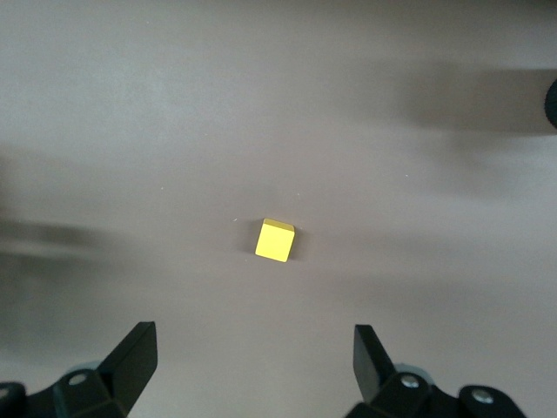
the yellow block approach depth from fingertips: 34.6 cm
lateral correction for the yellow block: Right 0.9 cm
